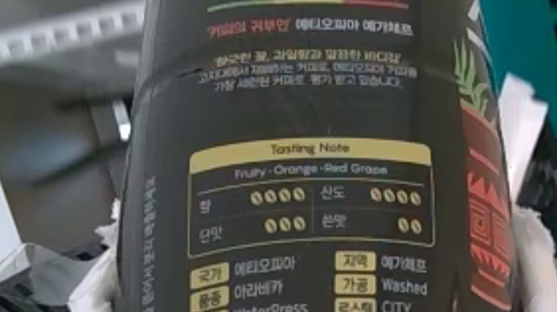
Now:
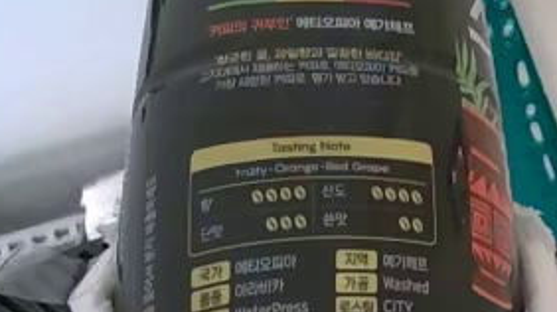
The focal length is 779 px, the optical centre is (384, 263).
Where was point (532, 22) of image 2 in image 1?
out of view
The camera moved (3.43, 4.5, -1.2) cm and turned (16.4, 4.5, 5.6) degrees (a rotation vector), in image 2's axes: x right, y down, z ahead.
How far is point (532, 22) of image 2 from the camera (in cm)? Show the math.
Same point in image 1: out of view, so can't triangulate
Depth by eye ≈ 47.6 cm
